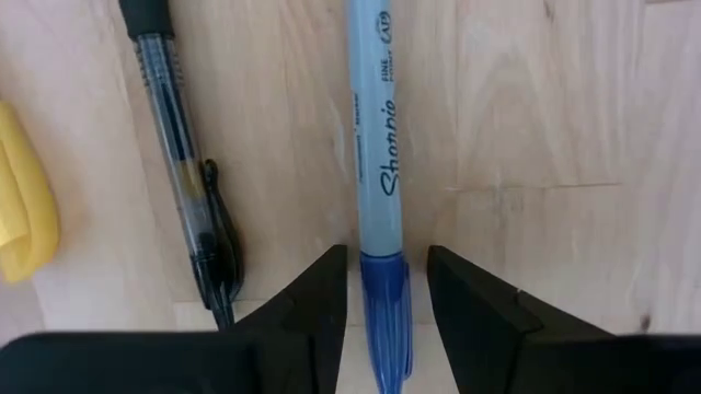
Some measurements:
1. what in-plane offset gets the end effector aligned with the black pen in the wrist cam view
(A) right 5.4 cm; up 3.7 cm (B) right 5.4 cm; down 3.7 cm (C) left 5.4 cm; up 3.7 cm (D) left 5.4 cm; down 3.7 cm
(C)
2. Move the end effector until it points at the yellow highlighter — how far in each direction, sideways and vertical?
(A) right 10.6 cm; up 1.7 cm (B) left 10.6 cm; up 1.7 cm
(B)
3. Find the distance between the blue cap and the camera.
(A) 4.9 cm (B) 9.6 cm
(B)
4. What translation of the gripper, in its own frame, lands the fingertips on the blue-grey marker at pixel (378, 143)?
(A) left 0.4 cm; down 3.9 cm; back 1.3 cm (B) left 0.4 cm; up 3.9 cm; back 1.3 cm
(B)
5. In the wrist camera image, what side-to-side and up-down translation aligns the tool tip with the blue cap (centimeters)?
left 0.1 cm; down 0.9 cm
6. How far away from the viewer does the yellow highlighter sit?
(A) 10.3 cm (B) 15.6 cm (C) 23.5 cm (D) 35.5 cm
(A)
